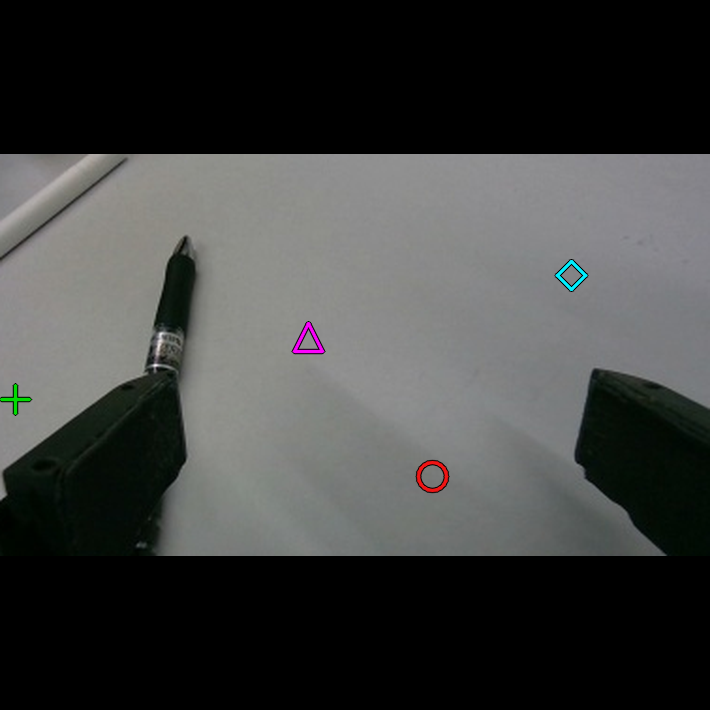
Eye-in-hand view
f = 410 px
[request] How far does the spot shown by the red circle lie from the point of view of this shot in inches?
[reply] 4.6in
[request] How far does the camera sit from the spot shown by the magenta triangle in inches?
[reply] 5.9in
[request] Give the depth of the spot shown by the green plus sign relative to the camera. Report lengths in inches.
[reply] 6.2in
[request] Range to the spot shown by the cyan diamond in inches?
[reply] 5.7in
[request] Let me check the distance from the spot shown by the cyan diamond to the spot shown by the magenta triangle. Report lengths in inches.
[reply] 3.8in
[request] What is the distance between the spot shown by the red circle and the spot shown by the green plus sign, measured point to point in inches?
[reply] 6.4in
